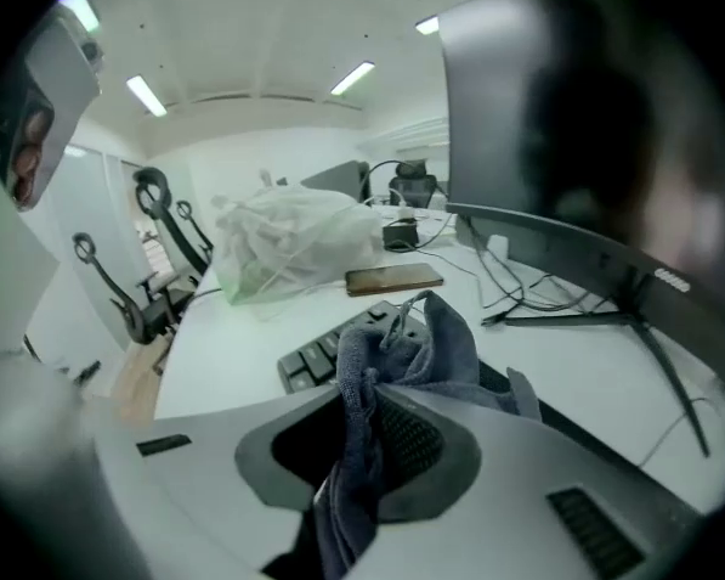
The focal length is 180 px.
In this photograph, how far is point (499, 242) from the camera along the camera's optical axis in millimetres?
298

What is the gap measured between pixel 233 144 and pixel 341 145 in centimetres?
232.4

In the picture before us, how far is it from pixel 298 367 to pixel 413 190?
1.82 metres

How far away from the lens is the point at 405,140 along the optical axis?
3.34 metres

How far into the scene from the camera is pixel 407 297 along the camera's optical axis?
25.2 centimetres

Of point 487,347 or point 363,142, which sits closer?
point 487,347

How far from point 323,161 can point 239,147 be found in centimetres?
177.5

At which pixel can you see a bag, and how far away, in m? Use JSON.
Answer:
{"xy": [293, 242], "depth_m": 0.263}

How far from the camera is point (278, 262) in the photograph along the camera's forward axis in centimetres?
26.9

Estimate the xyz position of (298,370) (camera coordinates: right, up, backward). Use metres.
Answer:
(-0.054, -0.066, -0.140)

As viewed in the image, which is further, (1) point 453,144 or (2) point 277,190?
(2) point 277,190

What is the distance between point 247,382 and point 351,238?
246mm

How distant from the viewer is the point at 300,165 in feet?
10.96

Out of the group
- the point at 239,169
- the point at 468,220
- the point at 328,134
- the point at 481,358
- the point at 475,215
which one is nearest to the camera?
the point at 481,358

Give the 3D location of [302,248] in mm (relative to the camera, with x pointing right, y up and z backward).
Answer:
(-90, 63, -268)

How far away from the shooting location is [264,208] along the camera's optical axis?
267 mm

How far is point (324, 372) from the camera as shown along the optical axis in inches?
5.27

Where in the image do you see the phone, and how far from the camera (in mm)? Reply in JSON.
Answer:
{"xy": [394, 279], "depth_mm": 287}

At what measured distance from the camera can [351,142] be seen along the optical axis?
366.5 cm

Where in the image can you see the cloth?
(401,343)
